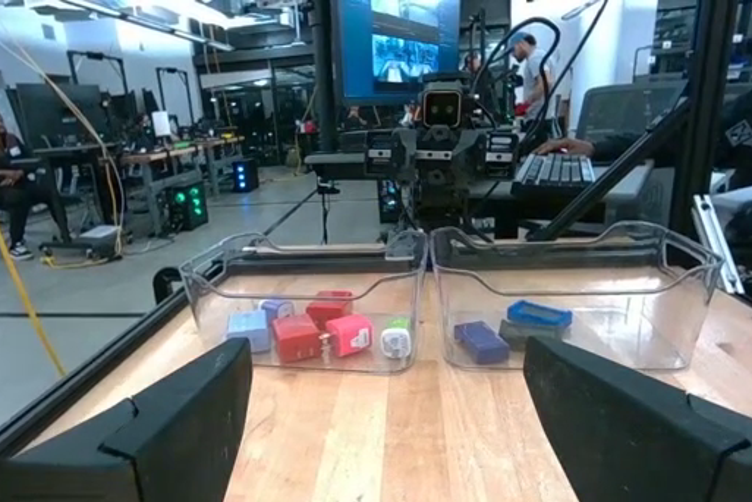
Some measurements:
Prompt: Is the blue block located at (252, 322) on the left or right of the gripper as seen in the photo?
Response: Left, as far as I can tell.

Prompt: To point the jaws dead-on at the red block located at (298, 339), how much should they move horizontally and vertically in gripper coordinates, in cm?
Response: Move 5.7 centimeters left and 17.9 centimeters down.

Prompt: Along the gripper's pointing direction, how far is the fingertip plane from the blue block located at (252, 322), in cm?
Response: That'd be 33.8 centimeters.

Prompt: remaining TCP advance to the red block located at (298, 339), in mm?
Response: It's 337 millimeters.

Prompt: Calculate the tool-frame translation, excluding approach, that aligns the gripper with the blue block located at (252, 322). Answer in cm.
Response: You'd move 10.2 centimeters left and 16.0 centimeters down.

